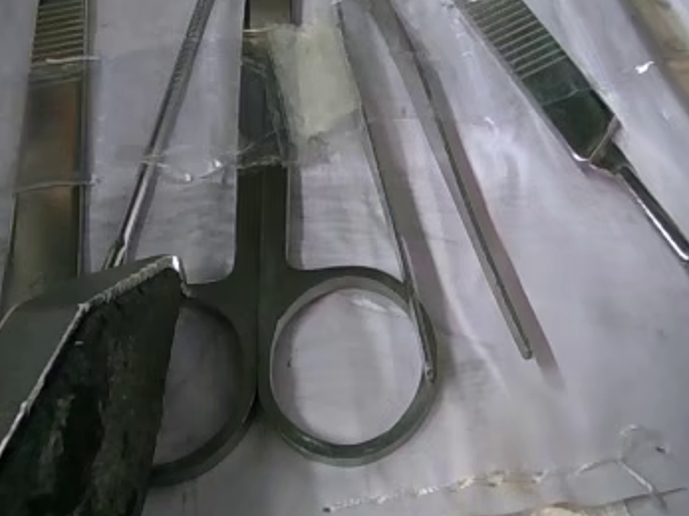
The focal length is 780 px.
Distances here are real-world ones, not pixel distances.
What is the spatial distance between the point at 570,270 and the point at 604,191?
15 mm

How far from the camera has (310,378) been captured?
0.100 metres

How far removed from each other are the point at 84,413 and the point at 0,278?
0.048 meters

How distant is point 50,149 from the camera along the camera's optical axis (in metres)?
0.122

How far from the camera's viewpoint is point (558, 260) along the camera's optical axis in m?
0.105

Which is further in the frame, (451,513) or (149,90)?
(149,90)

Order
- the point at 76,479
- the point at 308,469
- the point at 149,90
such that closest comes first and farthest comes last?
the point at 76,479 < the point at 308,469 < the point at 149,90

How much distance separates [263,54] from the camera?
0.131 m

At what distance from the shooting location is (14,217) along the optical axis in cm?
11.4

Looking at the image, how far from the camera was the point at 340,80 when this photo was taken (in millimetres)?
125

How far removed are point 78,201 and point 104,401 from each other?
0.165 ft

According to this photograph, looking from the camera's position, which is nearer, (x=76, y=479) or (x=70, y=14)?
(x=76, y=479)

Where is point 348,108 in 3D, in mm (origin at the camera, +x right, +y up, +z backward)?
(1, 23, -121)

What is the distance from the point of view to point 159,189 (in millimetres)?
117

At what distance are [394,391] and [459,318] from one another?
0.013 m

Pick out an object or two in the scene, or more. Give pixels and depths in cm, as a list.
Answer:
- flat handle [50,141]: 12.3 cm

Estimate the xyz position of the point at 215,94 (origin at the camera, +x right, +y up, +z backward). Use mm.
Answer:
(-21, 27, -128)

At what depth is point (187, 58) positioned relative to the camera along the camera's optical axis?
0.133m
